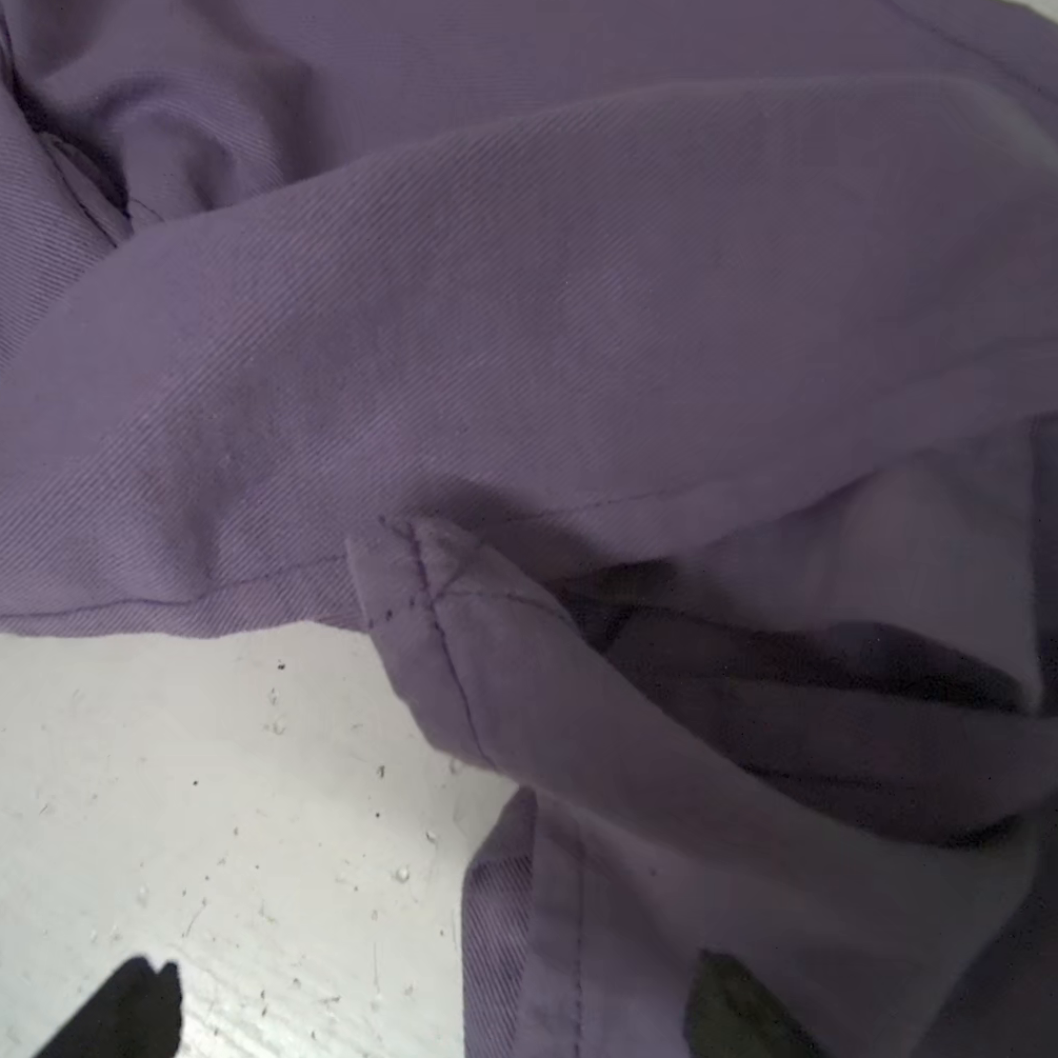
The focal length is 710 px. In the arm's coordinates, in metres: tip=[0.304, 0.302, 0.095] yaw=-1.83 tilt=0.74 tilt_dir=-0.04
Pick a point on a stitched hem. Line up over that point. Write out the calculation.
Stitched hem: pixel (530, 949)
Where the gripper would land: (494, 909)
Gap right in the image ≈ 0.009 m
Gap up in the image ≈ -0.007 m
Image right, in the arm's axes = (cos(yaw), sin(yaw)) = (cos(-1.83), sin(-1.83)) = (-0.256, -0.967)
Image up, in the arm's axes = (-sin(yaw), cos(yaw)) = (0.967, -0.256)
Move = gap right × image right + gap up × image up = 0.009 × (-0.256, -0.967) + (-0.007) × (0.967, -0.256) = (-0.009, -0.007) m
Goal = tip + move = (0.304, 0.302) + (-0.009, -0.007) = (0.295, 0.295) m
Distance to move = √((-0.009)² + (-0.007)²) = 0.011 m
Lined up before the move (within 0.02 m)? 0.011 < 0.02, so yes
